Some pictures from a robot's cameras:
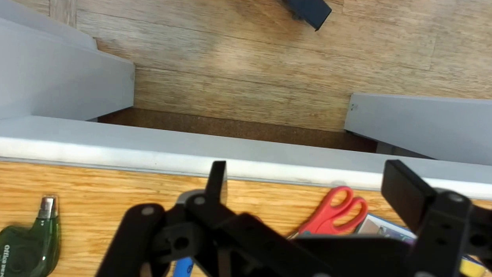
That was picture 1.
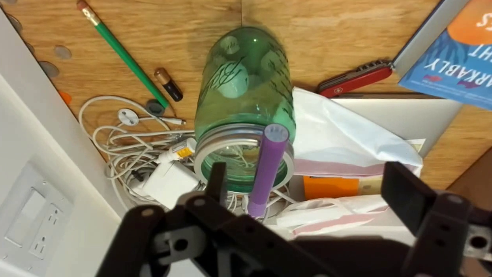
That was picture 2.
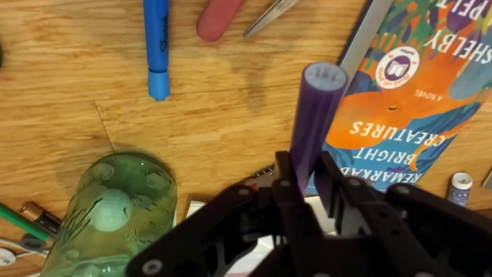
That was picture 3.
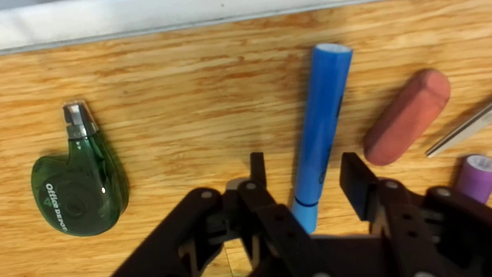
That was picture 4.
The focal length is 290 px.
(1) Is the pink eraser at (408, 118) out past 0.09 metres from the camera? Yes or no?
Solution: Yes.
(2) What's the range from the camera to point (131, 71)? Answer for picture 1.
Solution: Maybe 0.912 metres.
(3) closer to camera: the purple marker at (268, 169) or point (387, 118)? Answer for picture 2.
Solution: The closer one is the purple marker at (268, 169).
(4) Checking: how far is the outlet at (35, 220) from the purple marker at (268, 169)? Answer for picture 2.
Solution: About 0.344 metres apart.
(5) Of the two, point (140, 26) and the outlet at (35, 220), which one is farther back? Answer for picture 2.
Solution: My answer is the outlet at (35, 220).
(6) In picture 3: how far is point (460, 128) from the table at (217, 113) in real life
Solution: Somewhere around 0.248 metres.
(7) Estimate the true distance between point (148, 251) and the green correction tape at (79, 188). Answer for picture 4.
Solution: Just about 0.098 metres.
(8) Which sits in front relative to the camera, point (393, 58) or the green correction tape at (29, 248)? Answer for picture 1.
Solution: The green correction tape at (29, 248) is the nearer one.
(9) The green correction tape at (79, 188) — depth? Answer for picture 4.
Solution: That's 0.163 metres.
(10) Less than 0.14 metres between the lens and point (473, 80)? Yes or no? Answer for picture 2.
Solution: No.
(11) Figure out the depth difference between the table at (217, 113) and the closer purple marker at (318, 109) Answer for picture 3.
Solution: It's 0.161 metres deeper.
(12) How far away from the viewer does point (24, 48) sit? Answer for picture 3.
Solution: It's about 0.221 metres away.
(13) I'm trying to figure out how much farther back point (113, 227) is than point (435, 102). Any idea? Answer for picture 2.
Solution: Looks like 0.192 metres.
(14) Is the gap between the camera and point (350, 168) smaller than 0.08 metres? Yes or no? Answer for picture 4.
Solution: No.
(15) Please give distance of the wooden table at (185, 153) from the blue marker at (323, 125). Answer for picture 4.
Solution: Roughly 0.081 metres.
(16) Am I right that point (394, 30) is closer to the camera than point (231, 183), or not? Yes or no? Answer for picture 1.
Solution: No.
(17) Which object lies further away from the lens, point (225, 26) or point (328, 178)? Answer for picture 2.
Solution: Point (328, 178), I'd say.
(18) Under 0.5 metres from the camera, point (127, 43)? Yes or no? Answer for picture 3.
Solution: Yes.
